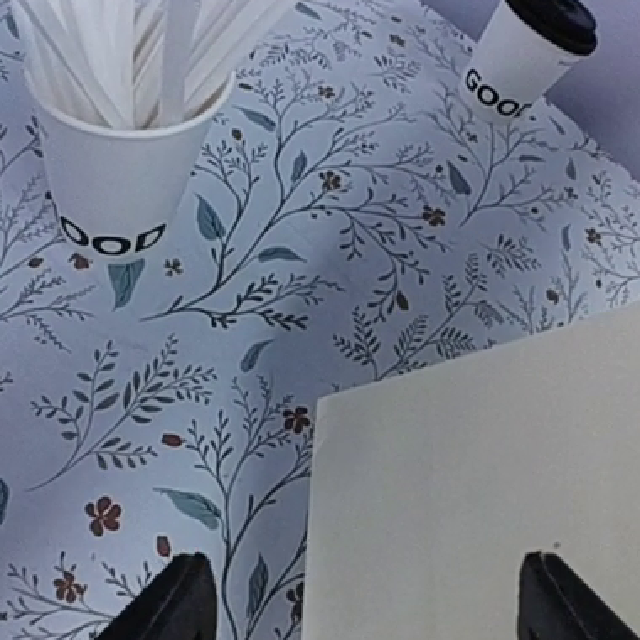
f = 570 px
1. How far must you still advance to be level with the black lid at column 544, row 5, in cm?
Around 38.4cm
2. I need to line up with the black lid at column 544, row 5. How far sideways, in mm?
Right 135mm
